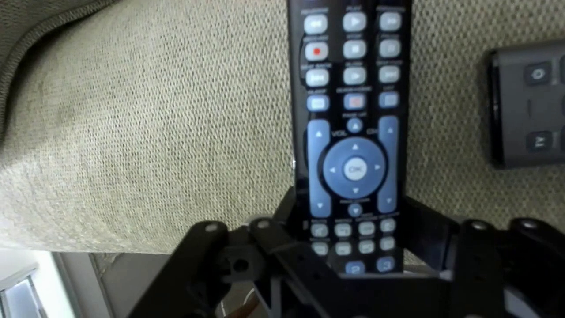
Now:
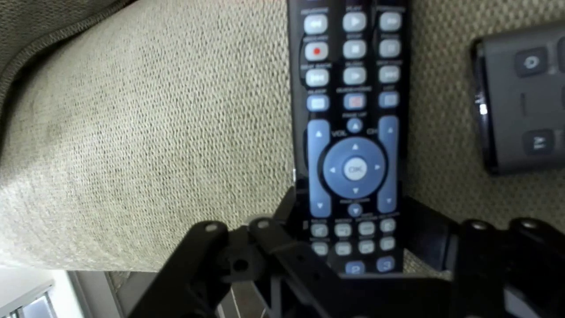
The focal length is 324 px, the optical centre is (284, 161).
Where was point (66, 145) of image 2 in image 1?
[79, 127]
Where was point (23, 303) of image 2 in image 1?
[6, 286]
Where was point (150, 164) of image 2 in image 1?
[169, 149]
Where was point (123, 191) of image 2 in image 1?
[139, 174]
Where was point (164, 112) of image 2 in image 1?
[186, 100]
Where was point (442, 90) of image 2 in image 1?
[455, 92]
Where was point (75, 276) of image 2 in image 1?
[60, 258]
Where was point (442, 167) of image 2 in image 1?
[450, 160]
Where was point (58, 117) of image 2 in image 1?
[71, 99]
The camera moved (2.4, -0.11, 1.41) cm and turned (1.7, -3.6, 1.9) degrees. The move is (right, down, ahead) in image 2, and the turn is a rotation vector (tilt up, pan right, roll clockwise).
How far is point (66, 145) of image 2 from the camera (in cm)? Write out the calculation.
Same point in image 1: (79, 127)
Lens distortion: small
Corrected for the turn = (79, 127) rotated by (-1.7, 3.6, -1.9) degrees = (106, 144)
Parallax in x = 106 - 66 = 40 px
Pixels from centre = 106 - 284 = -178 px
Depth = (focal length · move right - pixels from centre · move ahead) / parallax = (324 · 2.4 - (-178) · 1.41) / 40 = (777.6 - (-250.98)) / 40 = 1028.58 / 40 = 25.7 cm
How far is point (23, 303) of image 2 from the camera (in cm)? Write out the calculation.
Same point in image 1: (6, 286)
Lens distortion: small
Corrected for the turn = (6, 286) rotated by (-1.7, 3.6, -1.9) degrees = (41, 299)
Parallax in x = 41 - 23 = 18 px
Pixels from centre = 41 - 284 = -243 px
Depth = (focal length · move right - pixels from centre · move ahead) / parallax = (324 · 2.4 - (-243) · 1.41) / 18 = (777.6 - (-342.63)) / 18 = 1120.23 / 18 = 62.2 cm
